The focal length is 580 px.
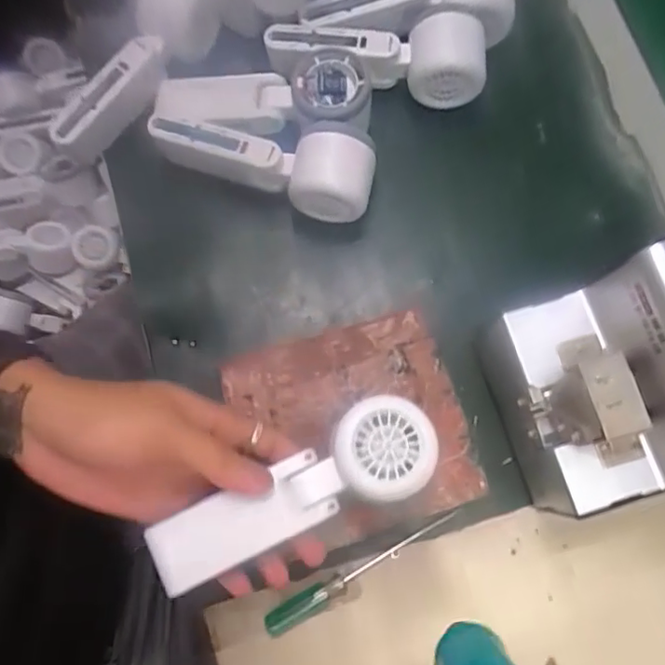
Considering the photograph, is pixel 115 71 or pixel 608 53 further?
pixel 608 53

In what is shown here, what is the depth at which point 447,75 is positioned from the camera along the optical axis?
405 mm

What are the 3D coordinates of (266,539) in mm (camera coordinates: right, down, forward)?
(-36, 113, 315)

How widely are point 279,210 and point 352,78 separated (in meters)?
0.105

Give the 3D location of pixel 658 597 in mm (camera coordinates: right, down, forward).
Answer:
(216, 176, 384)

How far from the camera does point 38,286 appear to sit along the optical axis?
741mm

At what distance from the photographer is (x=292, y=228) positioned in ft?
1.425

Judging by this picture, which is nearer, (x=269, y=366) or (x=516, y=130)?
(x=269, y=366)

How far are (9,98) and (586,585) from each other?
77.8 cm

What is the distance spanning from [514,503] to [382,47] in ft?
1.090

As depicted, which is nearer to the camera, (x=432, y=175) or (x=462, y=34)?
(x=462, y=34)

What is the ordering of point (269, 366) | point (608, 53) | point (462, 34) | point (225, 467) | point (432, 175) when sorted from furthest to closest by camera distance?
point (608, 53) → point (432, 175) → point (462, 34) → point (269, 366) → point (225, 467)

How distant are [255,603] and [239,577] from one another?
0.060 m

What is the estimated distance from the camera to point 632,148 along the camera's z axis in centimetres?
44.6

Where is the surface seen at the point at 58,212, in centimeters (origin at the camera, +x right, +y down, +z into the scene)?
(-33.7, -14.7, 71.1)

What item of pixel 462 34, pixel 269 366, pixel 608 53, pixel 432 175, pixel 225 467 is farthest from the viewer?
pixel 608 53

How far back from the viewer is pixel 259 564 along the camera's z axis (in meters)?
0.329

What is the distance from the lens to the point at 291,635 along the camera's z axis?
0.377 metres

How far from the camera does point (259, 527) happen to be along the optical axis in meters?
0.314

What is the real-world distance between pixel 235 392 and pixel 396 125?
253 millimetres

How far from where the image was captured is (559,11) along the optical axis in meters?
0.446

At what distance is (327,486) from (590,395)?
151mm

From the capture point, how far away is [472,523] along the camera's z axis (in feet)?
1.276
